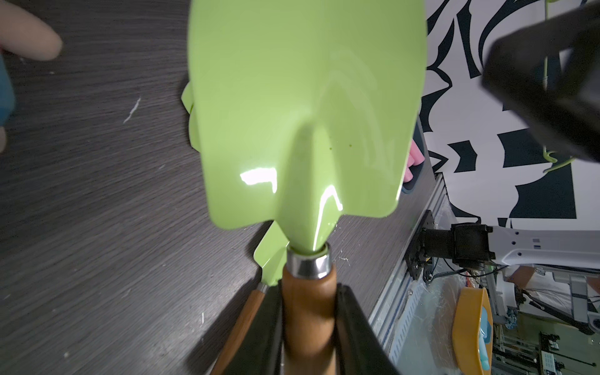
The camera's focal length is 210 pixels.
deeper of the green shovel at (308, 114) and the point at (75, 43): the point at (75, 43)
deeper of the point at (62, 128) and the point at (485, 82): the point at (62, 128)
deeper of the point at (441, 254) and the point at (547, 188): the point at (547, 188)
deeper of the point at (102, 247) and the point at (523, 209): the point at (523, 209)
the green shovel at (308, 114) / the point at (102, 247) distance: 7.0 inches
the point at (75, 43)–the point at (441, 254) distance: 24.9 inches
